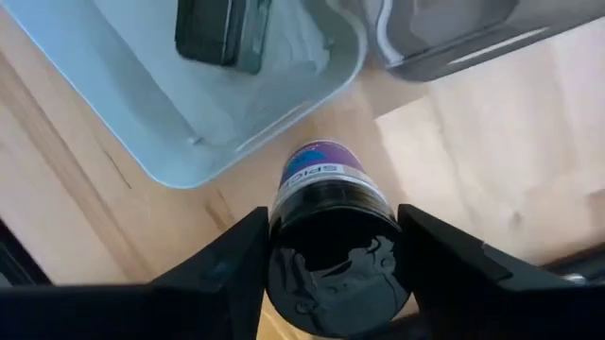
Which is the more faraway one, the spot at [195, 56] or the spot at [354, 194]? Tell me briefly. the spot at [195, 56]
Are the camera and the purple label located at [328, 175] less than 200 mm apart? Yes
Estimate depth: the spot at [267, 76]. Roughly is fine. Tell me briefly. I'd estimate 234 mm.
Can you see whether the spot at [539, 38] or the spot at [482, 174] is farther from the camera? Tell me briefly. That would be the spot at [482, 174].
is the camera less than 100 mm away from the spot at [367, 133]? No
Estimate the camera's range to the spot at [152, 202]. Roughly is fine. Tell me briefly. The spot at [152, 202] sits about 263 mm away.
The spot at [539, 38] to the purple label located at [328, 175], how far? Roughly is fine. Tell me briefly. I get 224 mm.
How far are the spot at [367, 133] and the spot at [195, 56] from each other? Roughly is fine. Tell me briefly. About 145 mm, straight-line.
